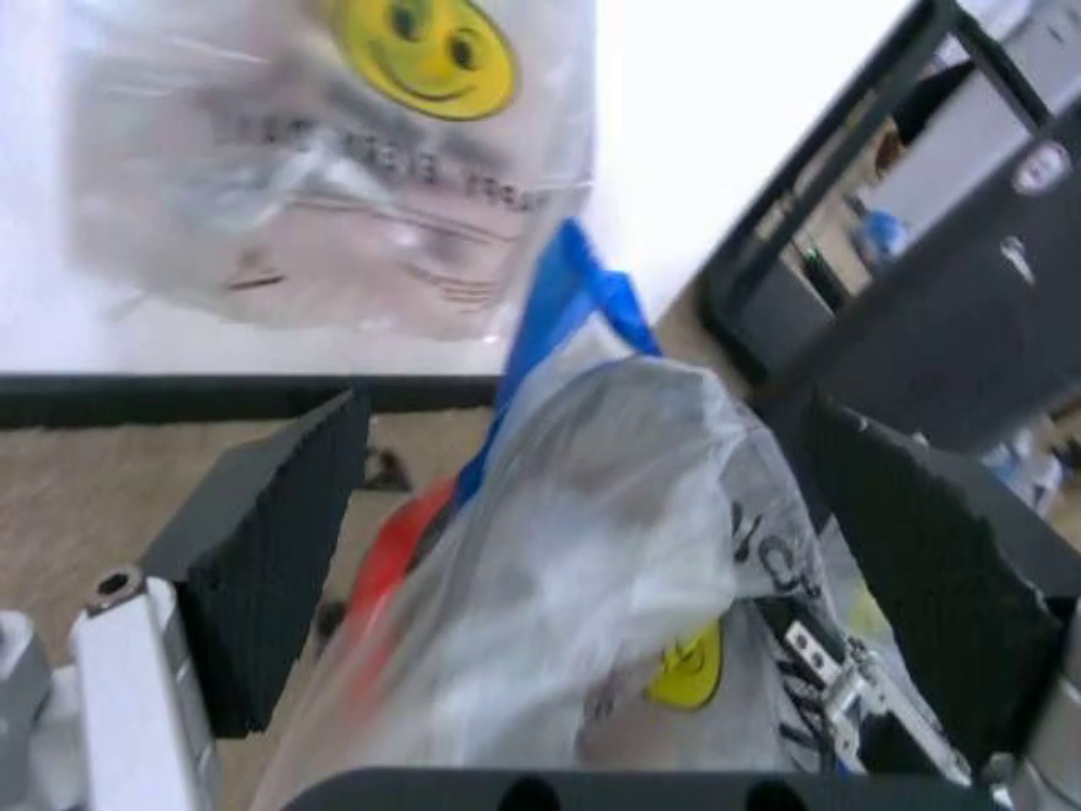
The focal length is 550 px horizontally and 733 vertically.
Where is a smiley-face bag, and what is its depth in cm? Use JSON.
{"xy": [358, 164], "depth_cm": 34.2}
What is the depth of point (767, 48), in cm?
50.4
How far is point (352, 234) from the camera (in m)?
0.359
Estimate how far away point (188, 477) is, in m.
0.494
